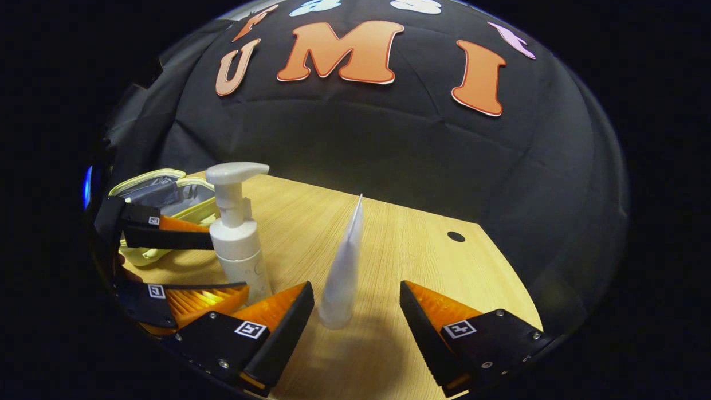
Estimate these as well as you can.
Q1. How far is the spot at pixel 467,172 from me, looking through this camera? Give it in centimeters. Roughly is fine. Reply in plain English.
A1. The distance from the camera to the spot at pixel 467,172 is 46 centimeters.

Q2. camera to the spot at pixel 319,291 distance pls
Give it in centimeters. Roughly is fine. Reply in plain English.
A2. From the viewpoint of this photo, the spot at pixel 319,291 is 23 centimeters away.

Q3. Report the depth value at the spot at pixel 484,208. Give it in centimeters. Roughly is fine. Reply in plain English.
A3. The z-distance from the camera to the spot at pixel 484,208 is 50 centimeters.

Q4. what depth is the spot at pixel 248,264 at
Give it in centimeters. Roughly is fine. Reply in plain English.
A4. Measured from the camera, the spot at pixel 248,264 is 13 centimeters away.

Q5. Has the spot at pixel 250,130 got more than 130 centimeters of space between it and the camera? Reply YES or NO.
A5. NO

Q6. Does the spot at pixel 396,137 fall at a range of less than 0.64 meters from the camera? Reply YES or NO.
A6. YES

